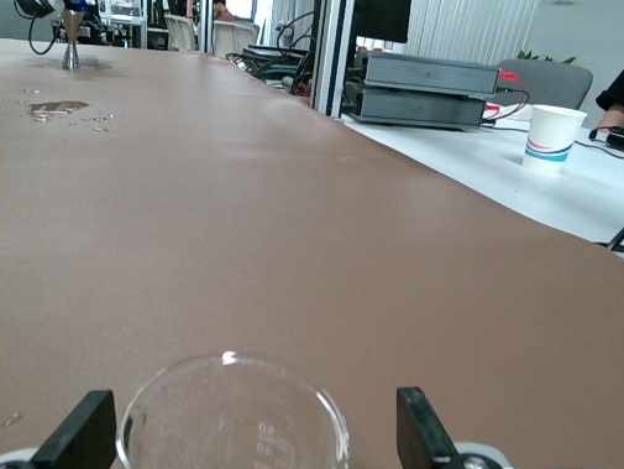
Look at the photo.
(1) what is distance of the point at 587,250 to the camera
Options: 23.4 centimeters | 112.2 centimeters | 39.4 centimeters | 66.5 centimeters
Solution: 39.4 centimeters
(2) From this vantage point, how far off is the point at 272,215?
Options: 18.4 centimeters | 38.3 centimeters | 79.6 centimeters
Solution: 38.3 centimeters
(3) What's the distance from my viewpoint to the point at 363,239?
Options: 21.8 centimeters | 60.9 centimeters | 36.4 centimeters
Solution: 36.4 centimeters
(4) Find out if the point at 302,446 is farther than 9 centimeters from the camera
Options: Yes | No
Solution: Yes
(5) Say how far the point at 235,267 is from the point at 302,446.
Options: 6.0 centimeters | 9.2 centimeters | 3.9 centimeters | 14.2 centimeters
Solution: 14.2 centimeters
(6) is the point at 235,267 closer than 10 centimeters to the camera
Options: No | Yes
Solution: No
